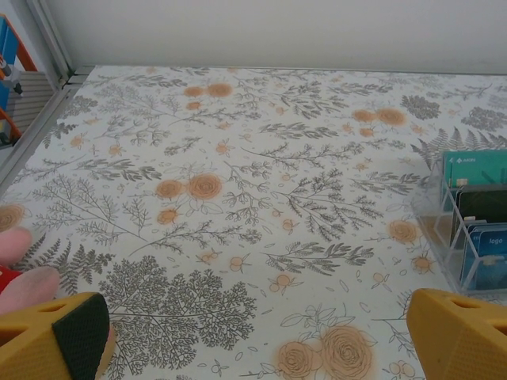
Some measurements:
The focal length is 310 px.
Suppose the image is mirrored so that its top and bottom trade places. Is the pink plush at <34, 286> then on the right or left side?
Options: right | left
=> left
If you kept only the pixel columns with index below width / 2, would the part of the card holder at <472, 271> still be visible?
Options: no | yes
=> no
